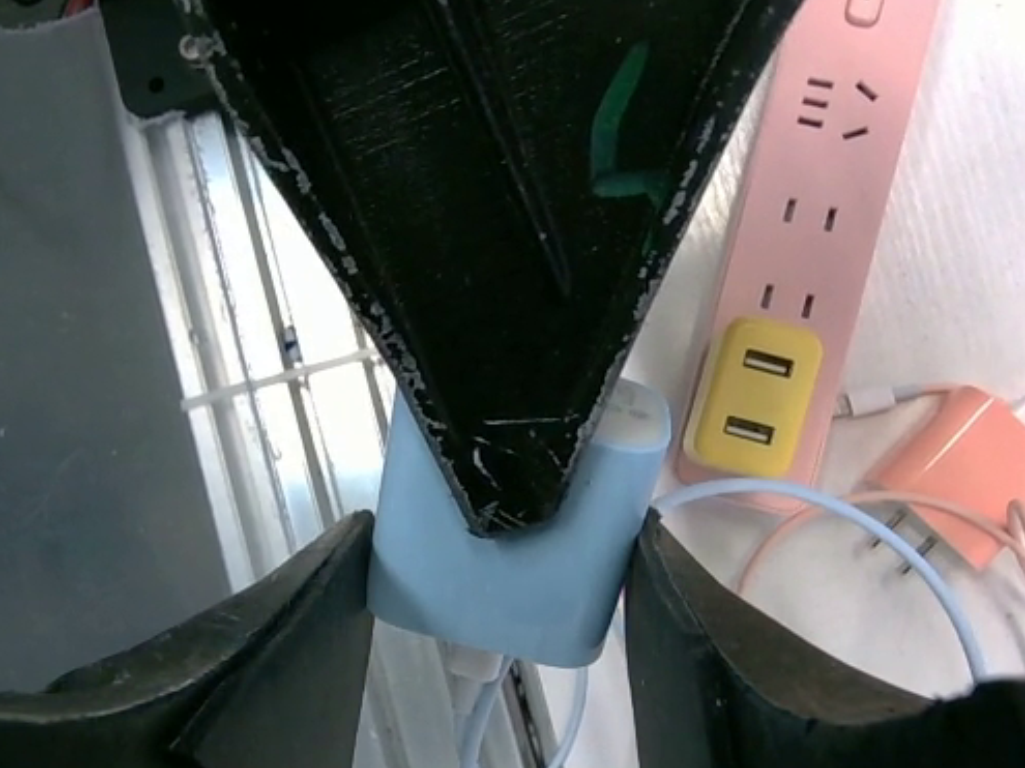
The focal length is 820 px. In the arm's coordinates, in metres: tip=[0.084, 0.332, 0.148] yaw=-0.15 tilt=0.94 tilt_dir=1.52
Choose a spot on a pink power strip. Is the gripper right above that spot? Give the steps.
Pink power strip: pixel (816, 181)
Spot straight below the gripper: (499, 531)
Offset right in the picture ≈ 0.079 m
Offset up in the picture ≈ 0.103 m
Picture right, in the arm's axes = (cos(yaw), sin(yaw)) = (cos(-0.15), sin(-0.15)) = (0.989, -0.149)
Picture up, in the arm's axes = (-sin(yaw), cos(yaw)) = (0.149, 0.989)
Move = offset right × picture right + offset up × picture up = 0.079 × (0.989, -0.149) + 0.103 × (0.149, 0.989) = (0.093, 0.090) m
Target = tip + move = (0.084, 0.332) + (0.093, 0.090) = (0.177, 0.422) m
Distance to move = √(0.093² + 0.090²) = 0.129 m
Lined up (within 0.02 m)? 0.129 ≥ 0.02, so no
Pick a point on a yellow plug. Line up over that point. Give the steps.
Yellow plug: pixel (756, 384)
Spot straight below the gripper: (499, 531)
Offset right in the picture ≈ 0.055 m
Offset up in the picture ≈ 0.034 m
Picture right, in the arm's axes = (cos(yaw), sin(yaw)) = (cos(-0.15), sin(-0.15)) = (0.989, -0.149)
Picture up, in the arm's axes = (-sin(yaw), cos(yaw)) = (0.149, 0.989)
Move = offset right × picture right + offset up × picture up = 0.055 × (0.989, -0.149) + 0.034 × (0.149, 0.989) = (0.059, 0.025) m
Target = tip + move = (0.084, 0.332) + (0.059, 0.025) = (0.143, 0.357) m
Distance to move = √(0.059² + 0.025²) = 0.064 m
Lined up already (within 0.02 m)? 0.064 ≥ 0.02, so no
